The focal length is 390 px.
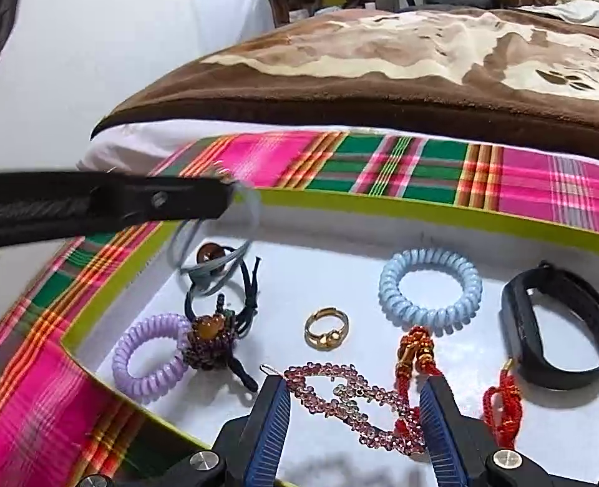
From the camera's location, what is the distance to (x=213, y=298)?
0.728 ft

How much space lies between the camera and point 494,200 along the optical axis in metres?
0.234

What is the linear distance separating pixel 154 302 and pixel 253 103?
1.327ft

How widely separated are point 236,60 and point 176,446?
83.2cm

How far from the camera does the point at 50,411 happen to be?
184 millimetres

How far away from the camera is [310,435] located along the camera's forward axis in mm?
143

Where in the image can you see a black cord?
(211, 337)

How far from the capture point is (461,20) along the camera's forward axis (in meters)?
1.134

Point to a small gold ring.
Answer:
[327, 328]

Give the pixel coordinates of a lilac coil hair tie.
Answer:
(152,359)

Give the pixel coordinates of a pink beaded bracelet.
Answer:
(355, 409)

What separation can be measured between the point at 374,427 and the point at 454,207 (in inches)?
4.83

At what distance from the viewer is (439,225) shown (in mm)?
197

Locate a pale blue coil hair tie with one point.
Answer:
(430, 290)

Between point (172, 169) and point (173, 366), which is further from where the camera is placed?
point (172, 169)

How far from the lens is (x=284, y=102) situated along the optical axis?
52.5cm

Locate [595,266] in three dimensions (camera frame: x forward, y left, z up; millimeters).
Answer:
(152, -149, -7)

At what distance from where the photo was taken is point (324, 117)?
494 millimetres

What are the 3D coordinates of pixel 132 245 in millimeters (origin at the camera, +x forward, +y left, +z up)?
(299, 139, 2)

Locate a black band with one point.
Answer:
(561, 328)

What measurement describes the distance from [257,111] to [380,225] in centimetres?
40.0

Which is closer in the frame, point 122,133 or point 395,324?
point 395,324

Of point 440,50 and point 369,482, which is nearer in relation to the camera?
point 369,482
